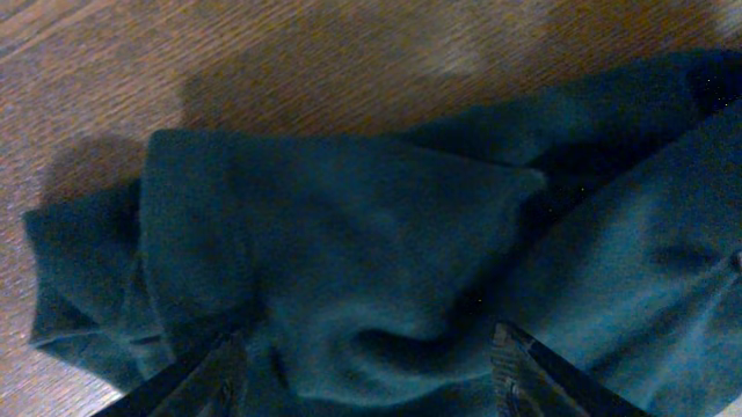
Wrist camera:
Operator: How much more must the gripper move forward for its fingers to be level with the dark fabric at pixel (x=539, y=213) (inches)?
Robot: Projected onto the approach axis, the distance from the fingertips to the dark fabric at pixel (x=539, y=213) comes to 1.4 in.
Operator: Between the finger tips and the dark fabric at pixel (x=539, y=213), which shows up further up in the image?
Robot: The dark fabric at pixel (x=539, y=213) is further up in the image.
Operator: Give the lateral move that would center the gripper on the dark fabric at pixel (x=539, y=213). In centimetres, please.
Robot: Taken left-right from the claw, the dark fabric at pixel (x=539, y=213) is located 5.4 cm right.
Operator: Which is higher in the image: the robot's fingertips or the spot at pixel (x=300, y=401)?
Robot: In the image, the robot's fingertips appear higher than the spot at pixel (x=300, y=401).
